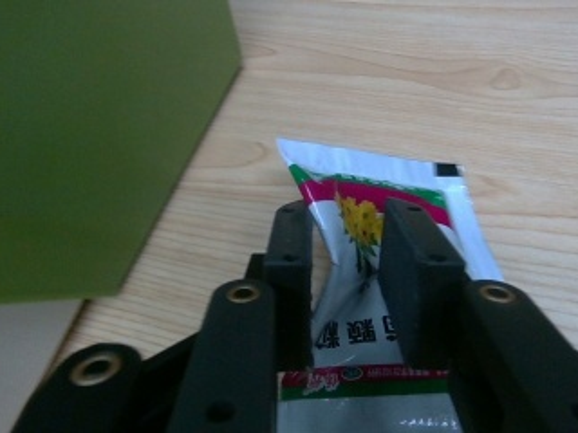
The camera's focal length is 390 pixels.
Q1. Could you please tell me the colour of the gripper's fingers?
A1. Black

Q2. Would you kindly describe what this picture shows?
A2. A robot gripper is positioned around a shiny printed packet on a light wood-grain surface, with a large green object off to the left.

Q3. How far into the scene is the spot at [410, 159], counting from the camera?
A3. ~14.4 centimeters

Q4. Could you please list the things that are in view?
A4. A printed packet, a two-fingered gripper, a large green flat-sided object and a wood-grain surface are in view.

